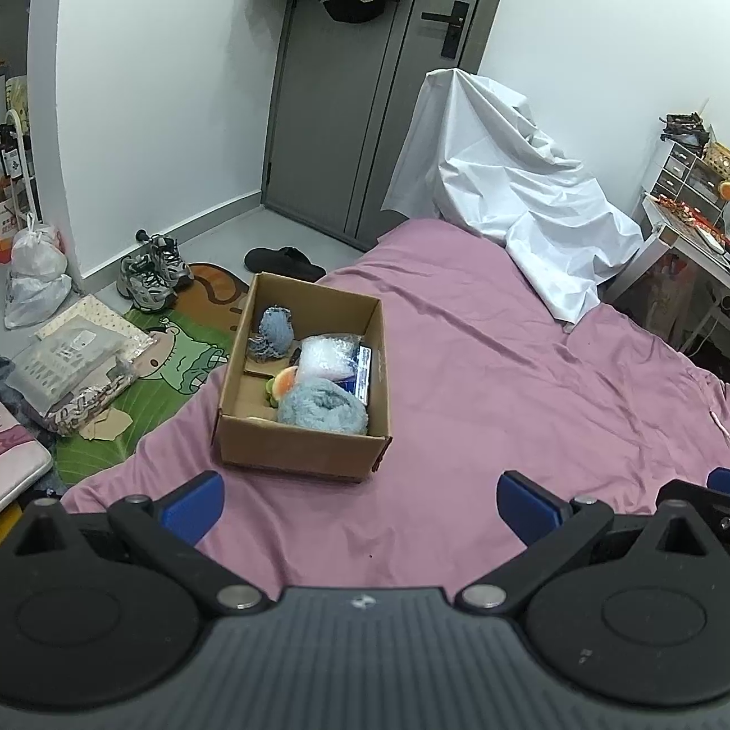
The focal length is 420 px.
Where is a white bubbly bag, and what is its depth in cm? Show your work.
Pixel: (330, 357)
Edge pixels: (299, 358), (357, 358)
Apparent span = 357 - 299 = 58 px
True span ≈ 6.2 cm
Distance = focal length * true span / apparent span = 420 * 6.2 / 58 = 44.9 cm
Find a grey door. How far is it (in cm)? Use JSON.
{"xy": [344, 113], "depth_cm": 127.7}
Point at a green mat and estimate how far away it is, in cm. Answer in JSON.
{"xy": [164, 371], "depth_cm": 98.8}
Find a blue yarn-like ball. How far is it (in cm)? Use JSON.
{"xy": [272, 333], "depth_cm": 45.9}
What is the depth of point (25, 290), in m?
0.916
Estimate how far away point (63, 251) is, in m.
1.019
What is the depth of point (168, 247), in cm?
117.4
